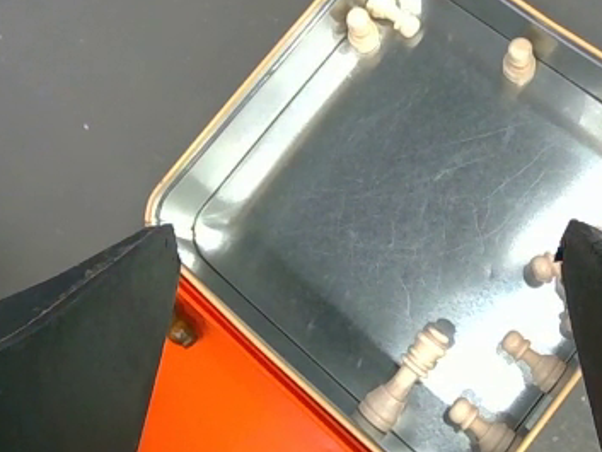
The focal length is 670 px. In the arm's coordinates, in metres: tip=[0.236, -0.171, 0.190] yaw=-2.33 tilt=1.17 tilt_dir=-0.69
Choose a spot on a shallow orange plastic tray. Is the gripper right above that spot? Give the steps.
Shallow orange plastic tray: pixel (237, 440)
Where the gripper would land: (429, 301)
Offset right in the picture: about -0.090 m
Offset up in the picture: about -0.062 m
Picture right, in the arm's axes = (cos(yaw), sin(yaw)) = (cos(-2.33), sin(-2.33)) = (-0.688, -0.725)
Picture up, in the arm's axes = (-sin(yaw), cos(yaw)) = (0.725, -0.688)
Move = offset right * picture right + offset up * picture up = -0.090 * (-0.688, -0.725) + (-0.062) * (0.725, -0.688) = (0.017, 0.108) m
New position = tip + move = (0.236, -0.171) + (0.017, 0.108) = (0.253, -0.063) m
Length of the move = sqrt(0.017^2 + 0.108^2) = 0.109 m
Lined up (within 0.02 m)? 0.109 >= 0.02, so no
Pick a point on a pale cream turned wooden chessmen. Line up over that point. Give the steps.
Pale cream turned wooden chessmen: pixel (384, 403)
Where the gripper would land: (429, 301)
Offset right in the picture: about -0.019 m
Offset up in the picture: about -0.044 m
Picture right, in the arm's axes = (cos(yaw), sin(yaw)) = (cos(-2.33), sin(-2.33)) = (-0.688, -0.725)
Picture up, in the arm's axes = (-sin(yaw), cos(yaw)) = (0.725, -0.688)
Move = offset right * picture right + offset up * picture up = -0.019 * (-0.688, -0.725) + (-0.044) * (0.725, -0.688) = (-0.019, 0.044) m
New position = tip + move = (0.236, -0.171) + (-0.019, 0.044) = (0.217, -0.127) m
Length of the move = sqrt((-0.019)^2 + 0.044^2) = 0.048 m
Lined up before moving (within 0.02 m)? 0.048 >= 0.02, so no
